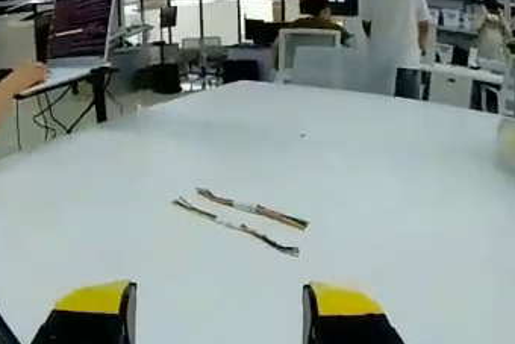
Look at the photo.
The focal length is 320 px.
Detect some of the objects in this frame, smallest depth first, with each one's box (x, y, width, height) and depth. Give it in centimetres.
computer monitor: [159, 6, 18, 23]; 504.2 cm
computer monitor: [244, 18, 21, 27]; 522.3 cm

